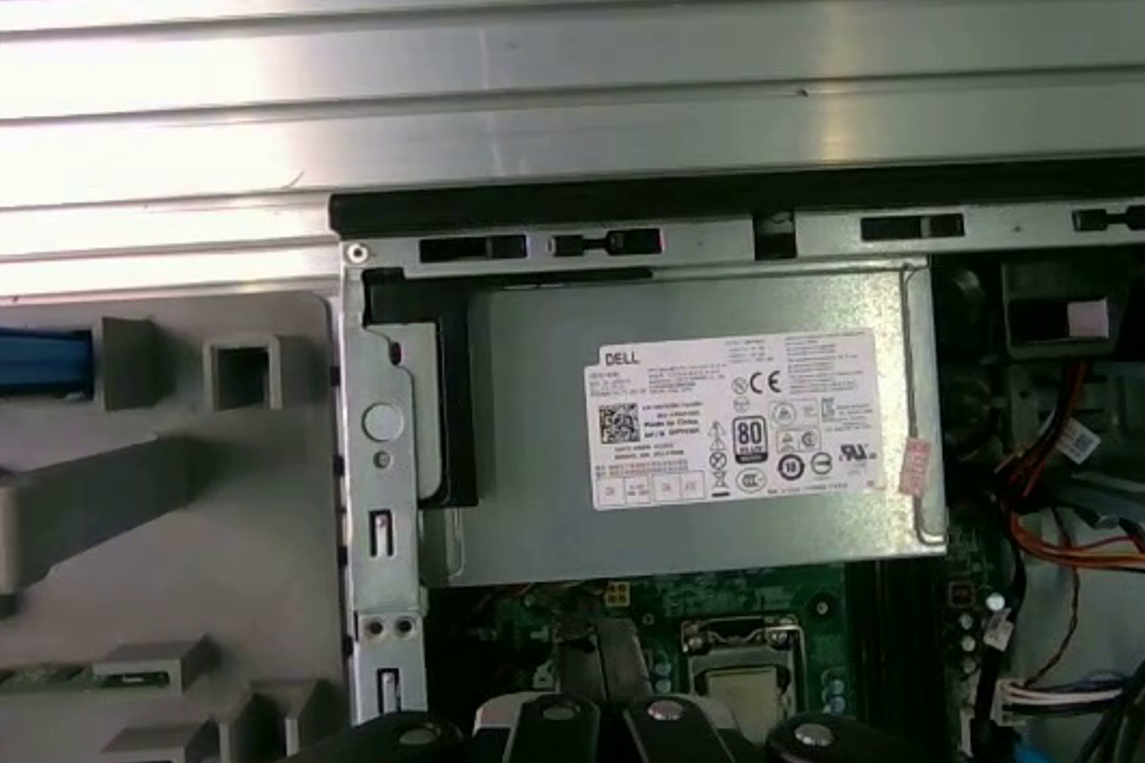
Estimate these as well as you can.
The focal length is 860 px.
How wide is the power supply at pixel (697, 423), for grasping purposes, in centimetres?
Around 7.6 cm

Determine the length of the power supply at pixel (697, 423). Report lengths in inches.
Around 4.7 in

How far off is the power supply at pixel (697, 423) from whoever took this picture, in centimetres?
Around 22.2 cm

